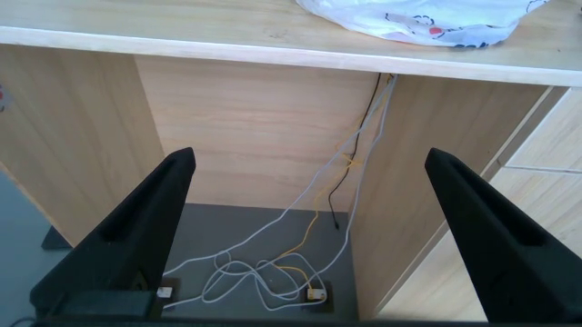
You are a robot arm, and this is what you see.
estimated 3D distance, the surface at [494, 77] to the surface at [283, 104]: 633 millimetres
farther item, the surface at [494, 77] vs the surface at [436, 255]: The surface at [436, 255]
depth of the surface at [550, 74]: 332 millimetres
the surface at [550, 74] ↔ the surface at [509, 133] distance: 97 millimetres
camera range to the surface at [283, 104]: 907 millimetres
